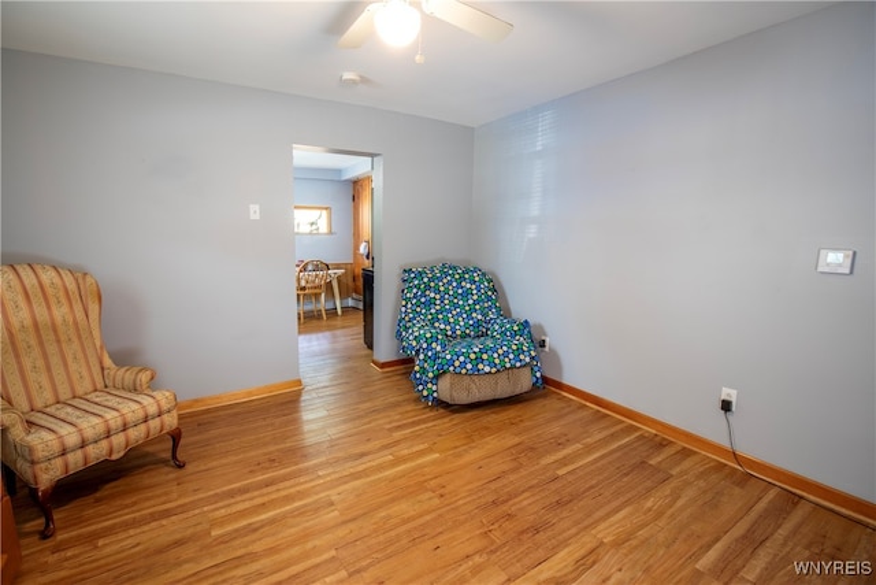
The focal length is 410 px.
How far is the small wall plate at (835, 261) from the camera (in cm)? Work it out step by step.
Endpoints: (816, 262), (854, 262)
Real span ≈ 16.9 cm
Span in the image = 854 - 816 = 38 px
Distance = focal length * real span / span in the image = 410 * 16.9 / 38 = 182.3 cm
